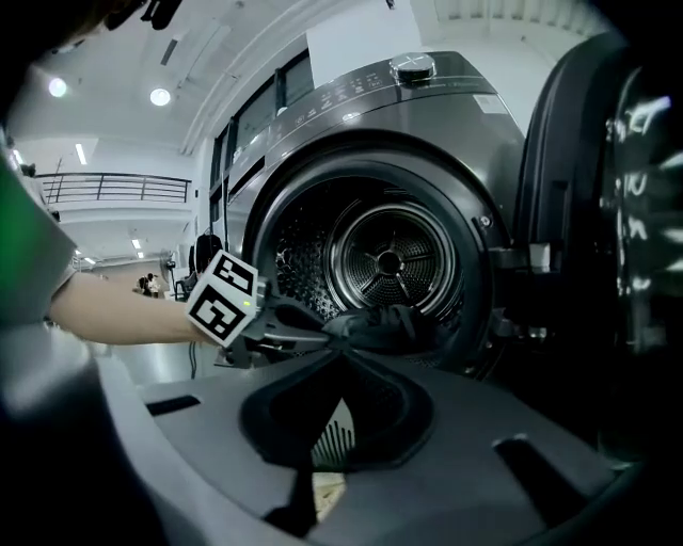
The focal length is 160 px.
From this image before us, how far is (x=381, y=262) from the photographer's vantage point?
2.195ft

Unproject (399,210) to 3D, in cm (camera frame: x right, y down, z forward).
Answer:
(23.3, -23.9, 59.9)

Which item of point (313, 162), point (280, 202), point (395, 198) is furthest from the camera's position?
point (395, 198)

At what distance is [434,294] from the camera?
1.859 ft

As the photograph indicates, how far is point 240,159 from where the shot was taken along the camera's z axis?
319mm

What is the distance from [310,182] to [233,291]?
0.647 ft

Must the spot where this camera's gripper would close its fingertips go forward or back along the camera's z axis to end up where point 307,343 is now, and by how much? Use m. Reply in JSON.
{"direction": "forward", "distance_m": 0.094}

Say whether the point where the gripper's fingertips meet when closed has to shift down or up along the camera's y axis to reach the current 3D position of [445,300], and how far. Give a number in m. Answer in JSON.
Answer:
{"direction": "down", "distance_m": 0.058}

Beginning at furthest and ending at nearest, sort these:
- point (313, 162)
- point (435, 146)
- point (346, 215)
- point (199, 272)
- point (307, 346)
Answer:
point (199, 272) > point (346, 215) > point (313, 162) > point (307, 346) > point (435, 146)

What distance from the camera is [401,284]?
634 millimetres

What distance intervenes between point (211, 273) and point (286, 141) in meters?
0.247

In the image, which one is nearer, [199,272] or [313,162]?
[313,162]

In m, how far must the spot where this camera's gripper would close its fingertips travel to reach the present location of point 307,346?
0.112

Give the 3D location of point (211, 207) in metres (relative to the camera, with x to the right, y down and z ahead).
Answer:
(-3.205, -1.562, 3.191)

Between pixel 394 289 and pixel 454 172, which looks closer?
pixel 454 172

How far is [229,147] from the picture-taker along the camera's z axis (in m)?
2.653

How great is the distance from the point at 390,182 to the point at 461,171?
0.291 feet

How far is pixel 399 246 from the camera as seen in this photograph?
0.629 m

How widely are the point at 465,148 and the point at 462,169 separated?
25 millimetres

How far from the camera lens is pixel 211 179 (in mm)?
3110

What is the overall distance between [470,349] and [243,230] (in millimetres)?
442

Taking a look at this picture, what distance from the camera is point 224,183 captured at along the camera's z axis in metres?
2.671

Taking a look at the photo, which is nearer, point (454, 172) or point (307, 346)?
point (454, 172)

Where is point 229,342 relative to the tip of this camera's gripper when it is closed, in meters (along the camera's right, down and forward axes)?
(-0.119, 0.029, 0.045)

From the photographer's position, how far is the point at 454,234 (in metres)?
0.157

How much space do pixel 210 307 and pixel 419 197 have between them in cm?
26.1

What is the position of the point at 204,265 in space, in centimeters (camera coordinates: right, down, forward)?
(-243.6, -9.6, 234.9)
